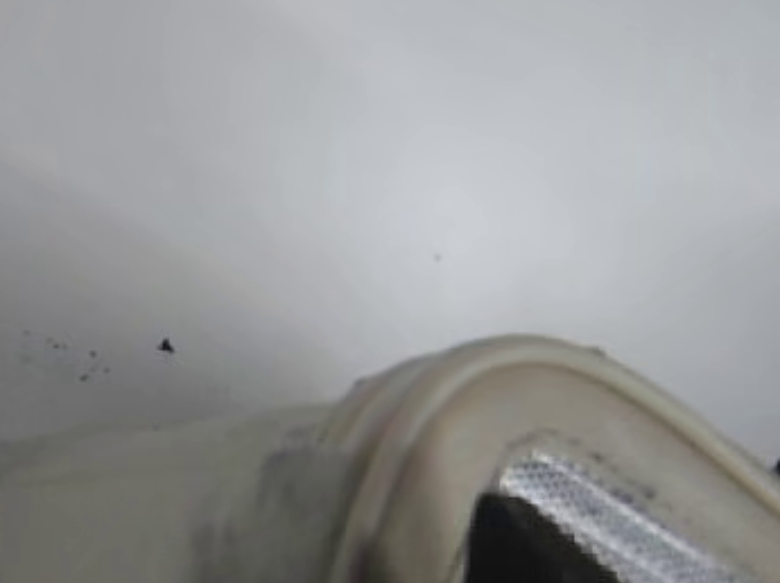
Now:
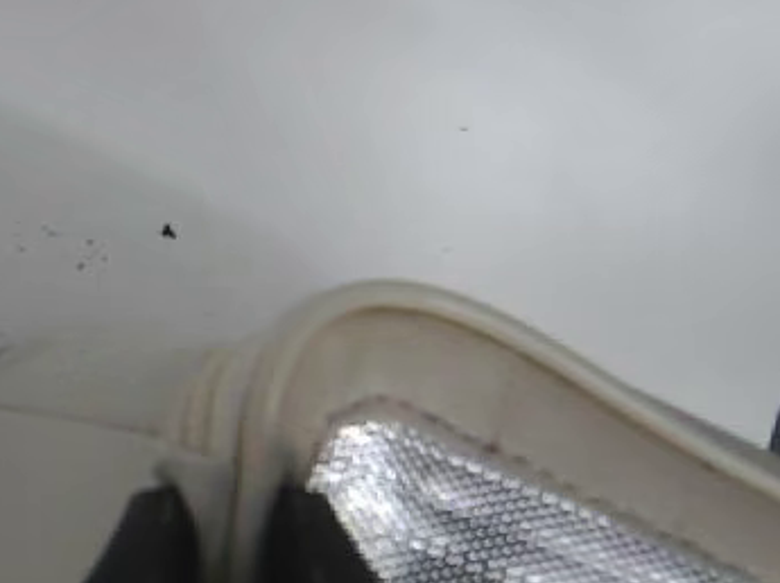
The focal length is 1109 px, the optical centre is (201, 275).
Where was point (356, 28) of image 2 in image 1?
[340, 160]
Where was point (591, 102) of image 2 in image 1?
[551, 236]
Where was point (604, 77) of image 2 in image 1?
[562, 213]
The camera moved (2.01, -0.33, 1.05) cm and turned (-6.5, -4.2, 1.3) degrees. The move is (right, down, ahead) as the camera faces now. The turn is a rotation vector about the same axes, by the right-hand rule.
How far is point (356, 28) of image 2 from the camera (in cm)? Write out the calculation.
Match in image 1: (340, 160)
Lens distortion: small
Without the rotation = (340, 160) rotated by (6.5, 4.2, -1.3) degrees = (423, 24)
Shift in x = 423 - 356 = 67 px
Pixels from centre = 423 - 201 = 222 px
Depth = (focal length × move right - pixels from centre × move ahead) / shift = (1109 × 2.01 - 222 × 1.05) / 67 = (2229.09 - 233.1) / 67 = 1995.99 / 67 = 29.8 cm
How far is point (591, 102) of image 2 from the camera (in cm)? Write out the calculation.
Match in image 1: (551, 236)
Lens distortion: small
Without the rotation = (551, 236) rotated by (6.5, 4.2, -1.3) degrees = (645, 97)
Shift in x = 645 - 591 = 54 px
Pixels from centre = 645 - 201 = 444 px
Depth = (focal length × move right - pixels from centre × move ahead) / shift = (1109 × 2.01 - 444 × 1.05) / 54 = (2229.09 - 466.2) / 54 = 1762.89 / 54 = 32.6 cm
